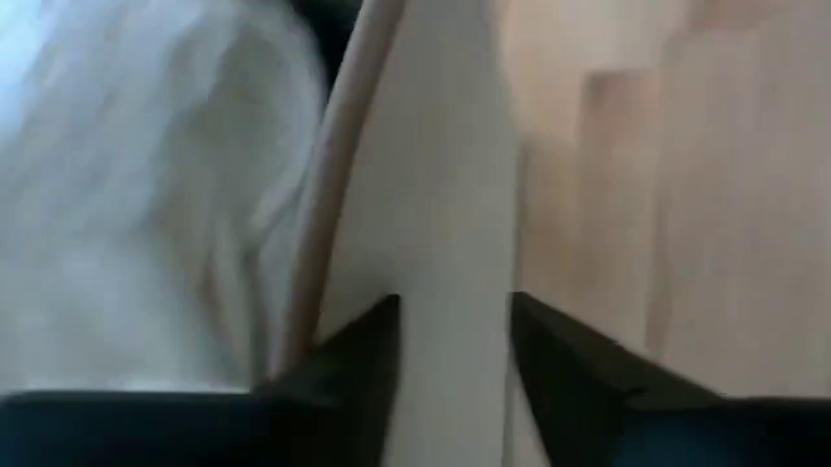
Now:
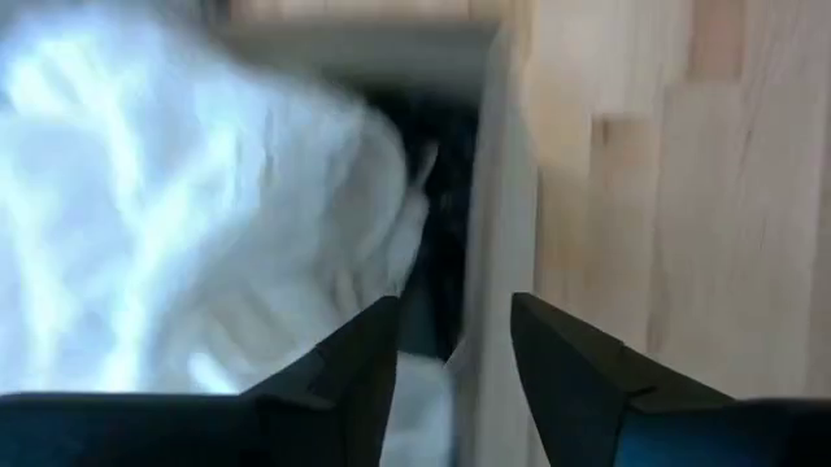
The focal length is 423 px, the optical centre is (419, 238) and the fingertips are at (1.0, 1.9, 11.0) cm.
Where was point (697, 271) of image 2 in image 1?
[705, 255]
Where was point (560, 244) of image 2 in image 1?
[544, 233]
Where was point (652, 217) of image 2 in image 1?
[654, 187]
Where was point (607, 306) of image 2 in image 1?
[600, 301]
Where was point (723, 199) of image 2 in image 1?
[737, 166]
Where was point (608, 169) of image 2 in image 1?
[602, 134]
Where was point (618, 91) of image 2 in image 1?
[613, 47]
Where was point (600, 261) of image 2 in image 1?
[592, 246]
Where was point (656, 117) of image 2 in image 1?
[658, 69]
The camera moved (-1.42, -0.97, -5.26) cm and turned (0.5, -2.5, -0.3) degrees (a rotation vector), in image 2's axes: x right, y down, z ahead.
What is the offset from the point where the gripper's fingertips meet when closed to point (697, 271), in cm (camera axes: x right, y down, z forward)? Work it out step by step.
Same point in image 1: (705, 255)
Lens distortion: small
Without the rotation = (705, 255) rotated by (-0.5, 2.5, 0.3) degrees = (733, 261)
Shift in x = 733 - 697 = 36 px
Pixels from centre = 733 - 419 = 314 px
Depth = (focal length × move right - pixels from centre × move ahead) / shift = (423 × (-1.42) - 314 × (-5.26)) / 36 = (-600.66 - (-1651.64)) / 36 = 1050.98 / 36 = 29.2 cm
Right of the camera ≈ 19.5 cm
Down from the camera ≈ 2.3 cm
Offset = (right, down, depth) - fingertips = (19.5, 2.3, 29.2) - (1.0, 1.9, 11.0) = (18.5, 0.4, 18.2) cm
Between the fingers? no
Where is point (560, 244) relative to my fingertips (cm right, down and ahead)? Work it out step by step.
Same point in image 1: (544, 233)
Lens distortion: small
Without the rotation = (544, 233) rotated by (-0.5, 2.5, 0.3) degrees = (564, 237)
Shift in y = 237 - 244 = -7 px, too small to triangulate
Depth by eye ≈ 31.2 cm
Right of the camera = (x - centre x) × depth / focal length = (560 - 419) × 31.2 / 423 = 10.4 cm
Down from the camera = (y - centre y) × depth / focal length = (244 - 238) × 31.2 / 423 = 0.4 cm
Offset = (right, down, depth) - fingertips = (10.4, 0.4, 31.2) - (1.0, 1.9, 11.0) = (9.4, -1.5, 20.2) cm
Between the fingers? no
